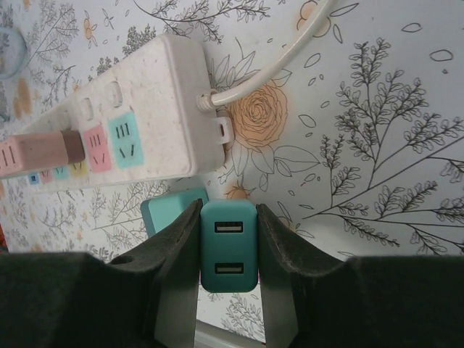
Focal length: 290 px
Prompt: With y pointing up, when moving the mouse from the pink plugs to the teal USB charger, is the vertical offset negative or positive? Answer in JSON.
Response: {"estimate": "negative"}

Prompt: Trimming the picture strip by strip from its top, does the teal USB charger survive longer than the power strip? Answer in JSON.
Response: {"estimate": "yes"}

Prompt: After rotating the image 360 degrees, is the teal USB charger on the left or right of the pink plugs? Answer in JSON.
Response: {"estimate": "right"}

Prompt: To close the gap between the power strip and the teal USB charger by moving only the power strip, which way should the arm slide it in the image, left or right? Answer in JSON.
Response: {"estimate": "right"}

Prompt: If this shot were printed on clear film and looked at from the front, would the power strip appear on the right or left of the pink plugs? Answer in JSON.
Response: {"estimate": "right"}

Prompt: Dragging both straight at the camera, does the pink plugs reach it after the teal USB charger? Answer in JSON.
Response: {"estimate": "yes"}

